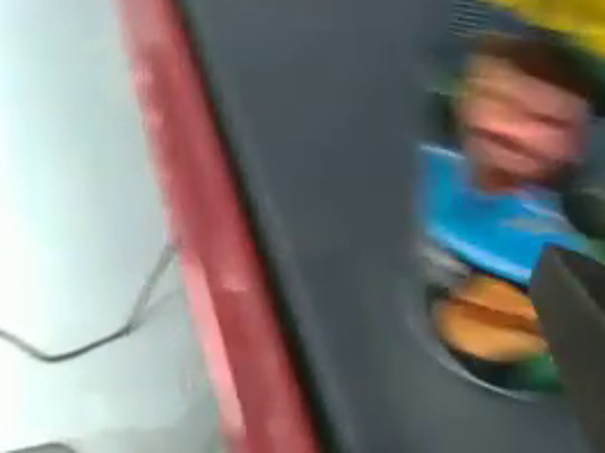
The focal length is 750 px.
[request] Need depth of pixel (465,447) from the camera. In feet, please. Digits only.
[reply] 0.7
[request] Need depth of pixel (1,224) from the camera. In feet, please. Digits only.
[reply] 4.8
[request] Need depth of pixel (47,95) from the camera. In feet, please. Digits only.
[reply] 5.5
[request] Need depth of pixel (109,240) from the camera. In feet, please. Digits only.
[reply] 4.7
